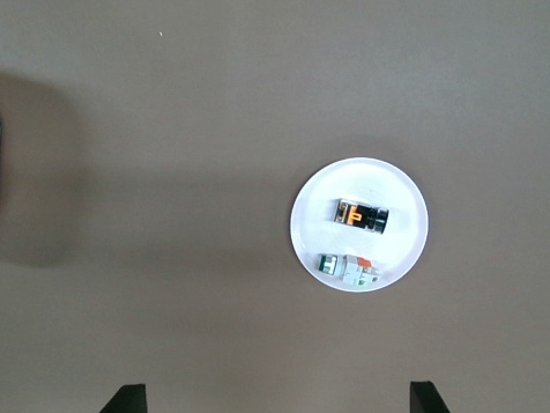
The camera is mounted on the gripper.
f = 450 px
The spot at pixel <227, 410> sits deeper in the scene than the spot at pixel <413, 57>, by 11.0 centimetres.
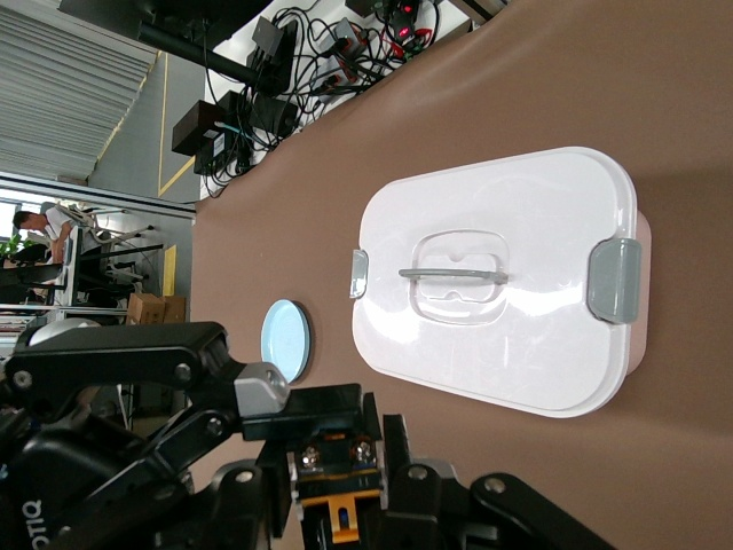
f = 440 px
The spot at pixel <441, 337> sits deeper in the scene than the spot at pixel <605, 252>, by 11.9 centimetres.
